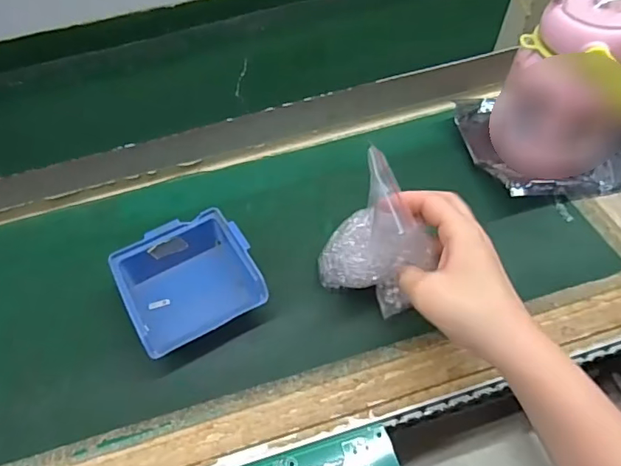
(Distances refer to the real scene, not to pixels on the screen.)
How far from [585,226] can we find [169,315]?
1.235 feet

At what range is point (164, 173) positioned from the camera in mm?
515

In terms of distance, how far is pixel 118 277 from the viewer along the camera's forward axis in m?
0.396

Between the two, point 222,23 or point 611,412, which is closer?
point 611,412

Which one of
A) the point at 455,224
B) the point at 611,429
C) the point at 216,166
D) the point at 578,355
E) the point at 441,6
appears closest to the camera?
the point at 611,429

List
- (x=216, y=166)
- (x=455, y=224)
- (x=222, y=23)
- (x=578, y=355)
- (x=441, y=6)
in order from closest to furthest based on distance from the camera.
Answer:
(x=455, y=224), (x=578, y=355), (x=216, y=166), (x=222, y=23), (x=441, y=6)

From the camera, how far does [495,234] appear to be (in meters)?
0.476

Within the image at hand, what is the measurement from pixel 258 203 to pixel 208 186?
58mm

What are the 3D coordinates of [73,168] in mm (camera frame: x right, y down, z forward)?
(-227, -62, 469)

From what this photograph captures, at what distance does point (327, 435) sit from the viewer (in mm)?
386

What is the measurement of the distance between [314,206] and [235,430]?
21.4 centimetres

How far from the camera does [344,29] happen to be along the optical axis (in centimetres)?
194.6

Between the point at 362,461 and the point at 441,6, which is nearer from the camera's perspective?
the point at 362,461

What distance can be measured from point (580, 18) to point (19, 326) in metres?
0.535

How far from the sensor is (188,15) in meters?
1.787

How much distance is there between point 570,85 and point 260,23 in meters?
1.635

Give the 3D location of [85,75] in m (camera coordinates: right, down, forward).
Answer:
(-0.859, -0.600, 1.848)

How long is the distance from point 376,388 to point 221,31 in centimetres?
173.5

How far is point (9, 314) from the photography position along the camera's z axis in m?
0.449

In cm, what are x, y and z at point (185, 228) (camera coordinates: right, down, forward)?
(-10.8, -0.5, 43.1)

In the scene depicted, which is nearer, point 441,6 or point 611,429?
point 611,429

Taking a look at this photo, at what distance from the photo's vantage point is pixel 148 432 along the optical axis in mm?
376

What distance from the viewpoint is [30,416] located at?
38.7 centimetres
